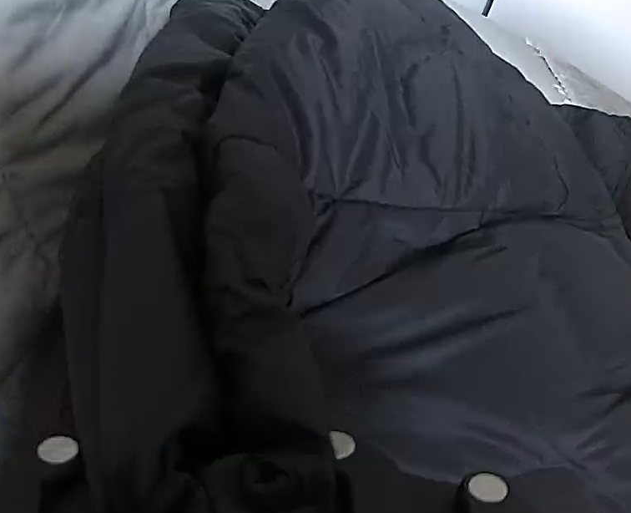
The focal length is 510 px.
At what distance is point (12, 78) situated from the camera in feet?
0.499

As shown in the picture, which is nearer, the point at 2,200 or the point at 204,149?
the point at 204,149

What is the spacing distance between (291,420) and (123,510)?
0.030 meters

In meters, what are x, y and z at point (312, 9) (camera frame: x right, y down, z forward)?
(0.002, -0.082, 0.160)

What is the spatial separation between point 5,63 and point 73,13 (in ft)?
0.156

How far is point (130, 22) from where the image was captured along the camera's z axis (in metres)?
0.232

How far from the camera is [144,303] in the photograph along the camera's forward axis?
0.277ft

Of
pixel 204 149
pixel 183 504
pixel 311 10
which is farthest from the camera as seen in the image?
pixel 311 10

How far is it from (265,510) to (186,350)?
1.16 inches

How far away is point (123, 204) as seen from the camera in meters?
0.096

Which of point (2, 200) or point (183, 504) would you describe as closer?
point (183, 504)

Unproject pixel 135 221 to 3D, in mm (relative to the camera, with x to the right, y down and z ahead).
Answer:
(-34, -7, 94)

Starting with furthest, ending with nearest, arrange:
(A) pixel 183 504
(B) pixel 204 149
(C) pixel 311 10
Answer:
1. (C) pixel 311 10
2. (B) pixel 204 149
3. (A) pixel 183 504

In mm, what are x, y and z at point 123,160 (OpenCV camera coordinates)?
(-41, -21, 105)

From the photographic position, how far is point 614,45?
182.6 centimetres

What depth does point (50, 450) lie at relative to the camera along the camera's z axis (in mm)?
71

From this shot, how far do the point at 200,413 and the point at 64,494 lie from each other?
2.5cm

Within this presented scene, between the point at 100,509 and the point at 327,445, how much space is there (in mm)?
37

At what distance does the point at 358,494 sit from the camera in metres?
0.073

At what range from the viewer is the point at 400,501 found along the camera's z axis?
2.82 inches

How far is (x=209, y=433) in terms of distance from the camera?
0.078m

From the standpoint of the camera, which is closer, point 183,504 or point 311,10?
point 183,504

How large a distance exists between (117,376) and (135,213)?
34 millimetres
